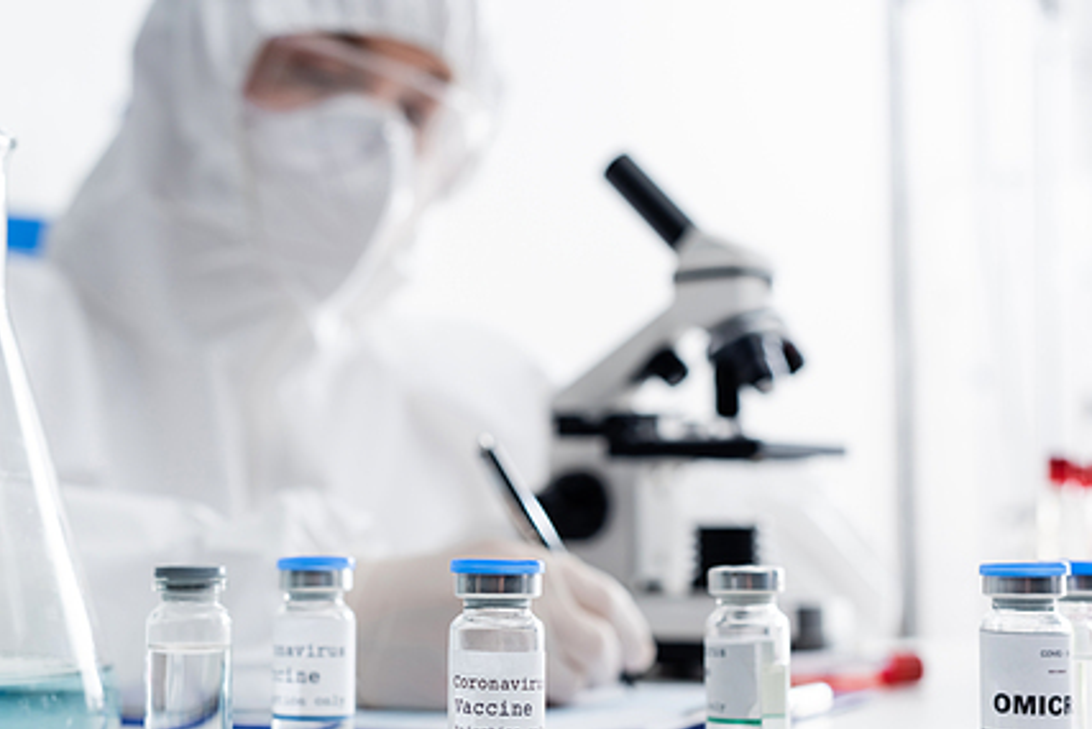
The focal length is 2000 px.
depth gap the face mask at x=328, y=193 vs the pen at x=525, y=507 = 35 cm
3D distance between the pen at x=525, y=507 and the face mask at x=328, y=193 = 39 cm
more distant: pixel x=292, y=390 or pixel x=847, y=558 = pixel x=292, y=390
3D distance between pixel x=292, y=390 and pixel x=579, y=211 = 35 cm
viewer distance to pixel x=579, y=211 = 148 cm
